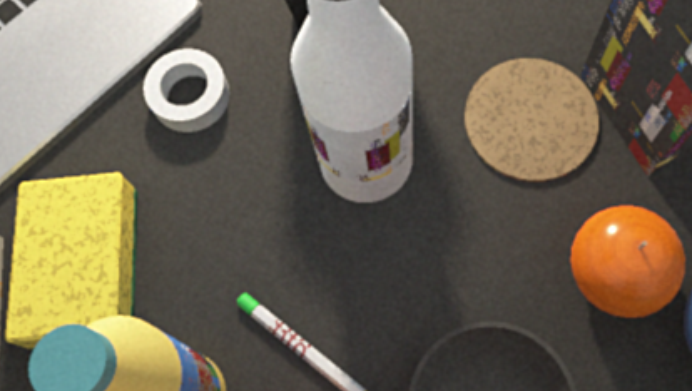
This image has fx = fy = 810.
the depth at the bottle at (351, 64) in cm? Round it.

36

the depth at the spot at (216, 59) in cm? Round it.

56

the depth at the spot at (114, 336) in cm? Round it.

36

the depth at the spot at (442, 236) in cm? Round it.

51

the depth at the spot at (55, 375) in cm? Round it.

33

